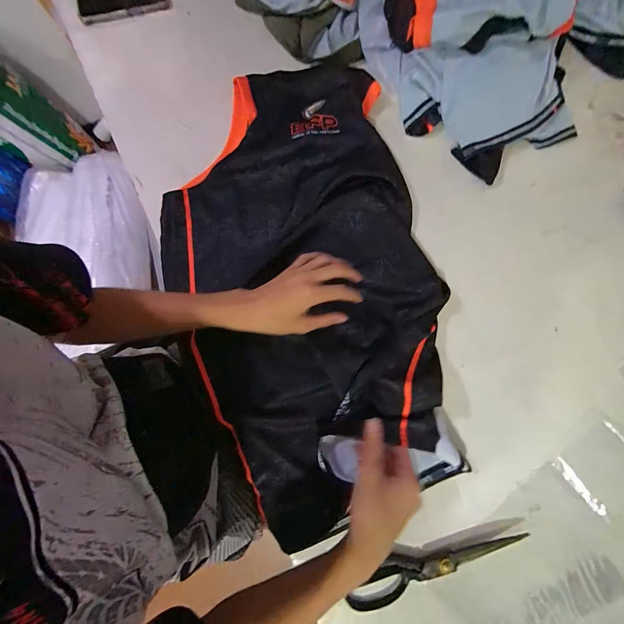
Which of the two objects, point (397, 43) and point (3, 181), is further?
point (3, 181)

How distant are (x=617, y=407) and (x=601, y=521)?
0.498ft

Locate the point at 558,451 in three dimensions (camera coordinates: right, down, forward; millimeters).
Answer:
(343, 194, 402)

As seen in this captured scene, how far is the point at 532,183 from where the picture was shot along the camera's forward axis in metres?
0.484

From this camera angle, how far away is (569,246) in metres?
0.474

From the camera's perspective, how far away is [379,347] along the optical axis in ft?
1.359

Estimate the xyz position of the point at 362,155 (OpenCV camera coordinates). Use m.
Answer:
(0.081, -0.251, 0.461)

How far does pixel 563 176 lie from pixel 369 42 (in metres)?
0.408

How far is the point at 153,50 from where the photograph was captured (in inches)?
23.69

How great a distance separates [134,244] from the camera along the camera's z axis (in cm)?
123.5

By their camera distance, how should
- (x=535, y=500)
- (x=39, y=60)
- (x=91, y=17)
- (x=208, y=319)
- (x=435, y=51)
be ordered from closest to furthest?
(x=208, y=319), (x=535, y=500), (x=435, y=51), (x=91, y=17), (x=39, y=60)

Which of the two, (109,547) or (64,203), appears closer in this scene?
(109,547)

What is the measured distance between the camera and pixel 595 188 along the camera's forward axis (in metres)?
0.489

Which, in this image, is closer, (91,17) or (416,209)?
(416,209)

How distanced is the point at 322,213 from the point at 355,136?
0.466 feet

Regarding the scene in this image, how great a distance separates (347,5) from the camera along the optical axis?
0.519 m

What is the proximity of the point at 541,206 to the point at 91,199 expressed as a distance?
1537 millimetres

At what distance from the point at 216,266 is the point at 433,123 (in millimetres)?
447

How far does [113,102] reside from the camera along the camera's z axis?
2.255ft

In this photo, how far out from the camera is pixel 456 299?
0.465 m

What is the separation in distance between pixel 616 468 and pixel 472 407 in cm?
20.0

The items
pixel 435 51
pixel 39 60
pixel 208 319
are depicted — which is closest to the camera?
pixel 208 319

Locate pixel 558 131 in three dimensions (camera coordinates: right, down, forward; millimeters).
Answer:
(424, -310, 497)
